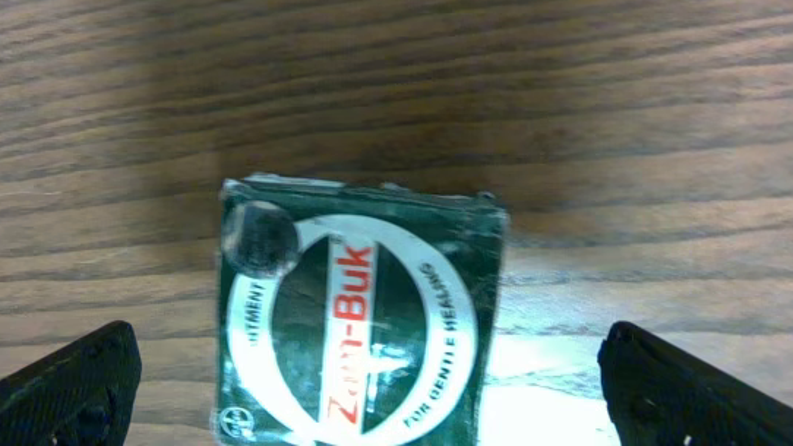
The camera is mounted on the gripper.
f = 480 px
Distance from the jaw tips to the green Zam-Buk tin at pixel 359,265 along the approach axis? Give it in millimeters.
12 millimeters.
